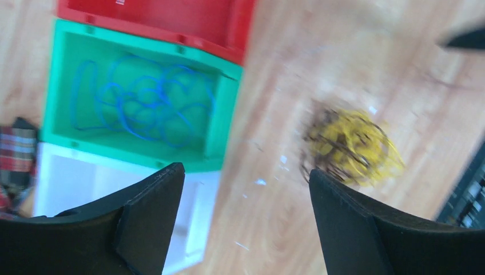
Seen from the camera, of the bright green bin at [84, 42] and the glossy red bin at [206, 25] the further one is the glossy red bin.
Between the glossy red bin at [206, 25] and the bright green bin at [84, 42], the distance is 5.2 inches.
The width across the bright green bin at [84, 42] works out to 4.7 inches.
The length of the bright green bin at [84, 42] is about 7.2 inches.
